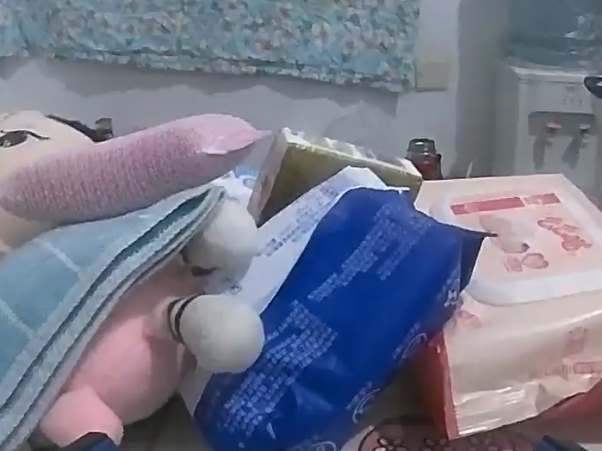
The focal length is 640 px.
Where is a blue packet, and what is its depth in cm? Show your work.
Pixel: (332, 331)
Edges: (264, 309), (381, 390)
Size in the image = √((381 - 264)² + (390 - 309)²) = 142 px
True size ≈ 5.3 cm
Depth = focal length × true size / size in the image = 640 × 5.3 / 142 = 23.9 cm
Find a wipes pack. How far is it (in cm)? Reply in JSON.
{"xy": [555, 314], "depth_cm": 24.9}
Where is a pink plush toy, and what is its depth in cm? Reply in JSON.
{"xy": [133, 366], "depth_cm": 22.1}
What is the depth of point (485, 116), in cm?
186.2
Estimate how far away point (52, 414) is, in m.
0.194
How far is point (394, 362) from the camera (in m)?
0.233
